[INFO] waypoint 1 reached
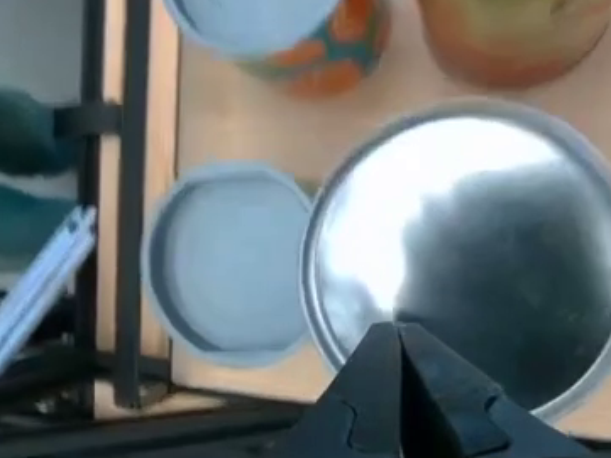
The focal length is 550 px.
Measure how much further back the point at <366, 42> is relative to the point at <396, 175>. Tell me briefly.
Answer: The point at <366, 42> is 3.9 cm farther back.
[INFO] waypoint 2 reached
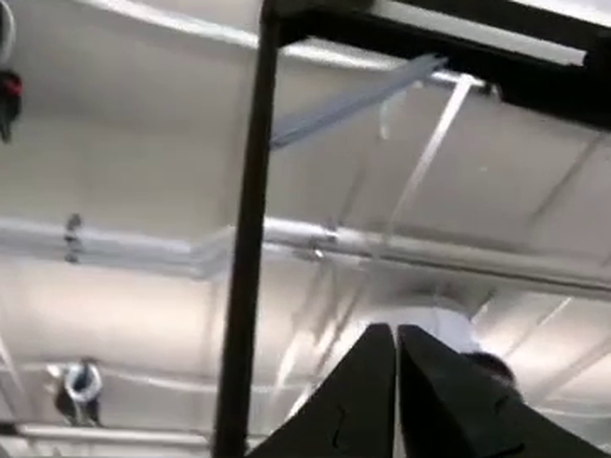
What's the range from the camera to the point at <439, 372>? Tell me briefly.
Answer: It's about 8.0 cm away.
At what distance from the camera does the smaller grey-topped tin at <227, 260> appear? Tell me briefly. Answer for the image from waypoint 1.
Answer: It's roughly 17.5 cm from the lens.
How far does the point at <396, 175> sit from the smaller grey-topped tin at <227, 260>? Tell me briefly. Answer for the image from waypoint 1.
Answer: The distance is about 6.0 cm.
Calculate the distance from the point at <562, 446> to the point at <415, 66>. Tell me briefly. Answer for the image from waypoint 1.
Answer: My estimate is 17.4 cm.
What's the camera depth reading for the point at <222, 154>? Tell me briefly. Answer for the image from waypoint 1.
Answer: About 23.6 cm.
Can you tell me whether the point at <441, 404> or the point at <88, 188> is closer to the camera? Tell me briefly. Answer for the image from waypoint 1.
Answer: The point at <441, 404> is nearer the lens.
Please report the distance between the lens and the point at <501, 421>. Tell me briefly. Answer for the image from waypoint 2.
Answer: Around 6.5 cm.
